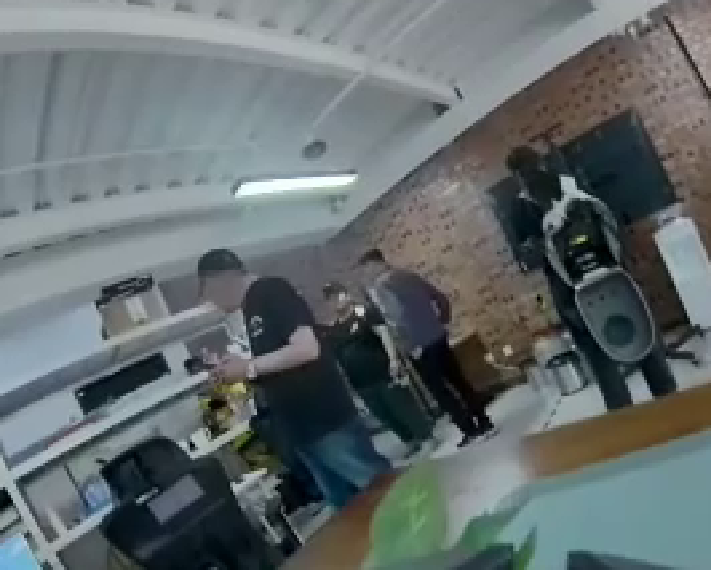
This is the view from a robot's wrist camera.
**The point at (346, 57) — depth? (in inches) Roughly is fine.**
approx. 108 in

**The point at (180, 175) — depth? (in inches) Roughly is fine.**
approx. 135 in

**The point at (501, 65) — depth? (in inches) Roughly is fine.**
approx. 132 in

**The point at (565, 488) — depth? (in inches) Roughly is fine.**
approx. 17 in

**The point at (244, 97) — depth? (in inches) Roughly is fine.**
approx. 115 in

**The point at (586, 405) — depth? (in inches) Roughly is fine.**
approx. 92 in

